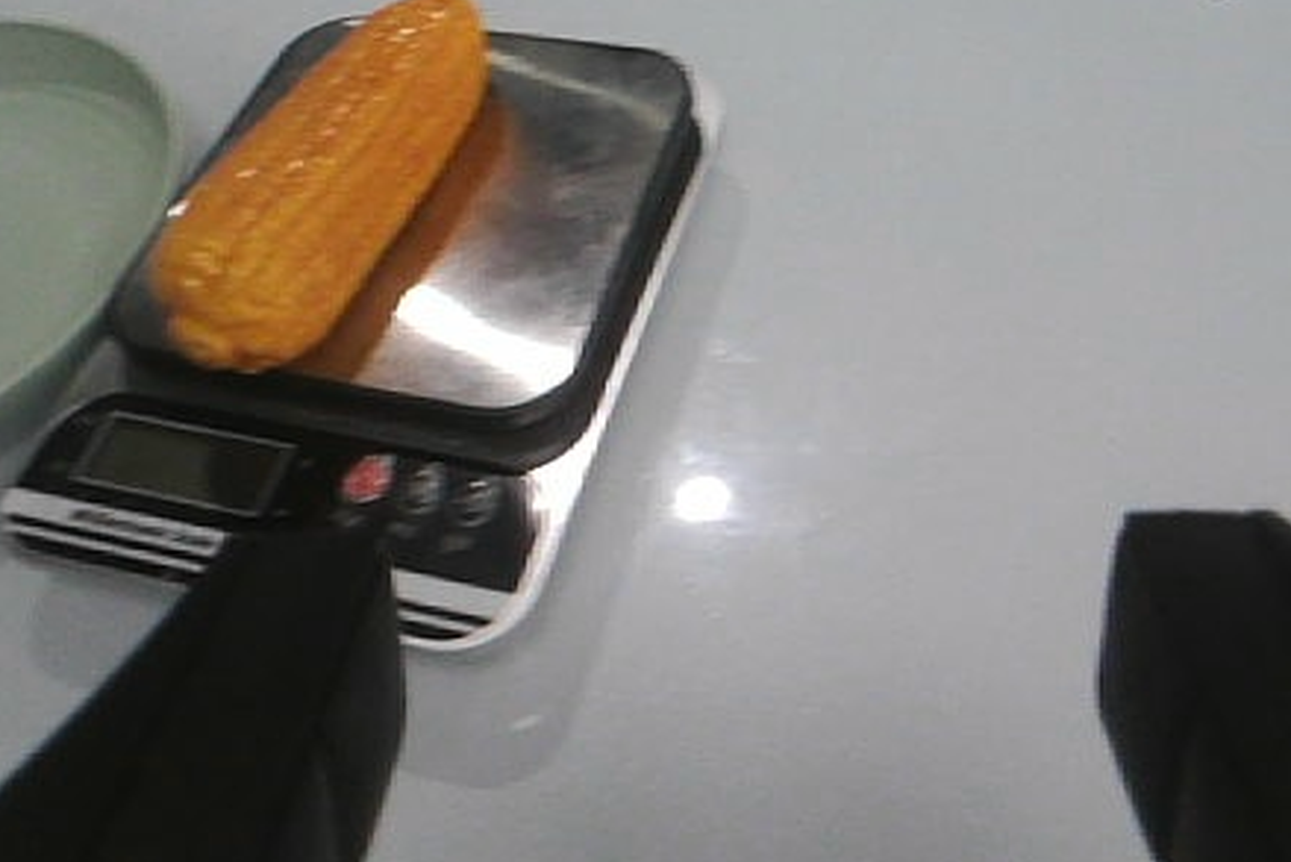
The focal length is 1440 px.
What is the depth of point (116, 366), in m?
0.398
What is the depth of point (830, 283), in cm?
42.1
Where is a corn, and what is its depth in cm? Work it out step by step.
Position in the image: (286, 225)
Endpoints: (256, 124), (398, 228)
Size in the image = sqrt((398 - 256)^2 + (228 - 124)^2) = 176 px
Physical size: about 4.5 cm
Depth = focal length * physical size / size in the image = 1440 * 4.5 / 176 = 36.8 cm
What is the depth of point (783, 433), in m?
0.388
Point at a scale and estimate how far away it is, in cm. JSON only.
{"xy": [448, 407], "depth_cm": 36.0}
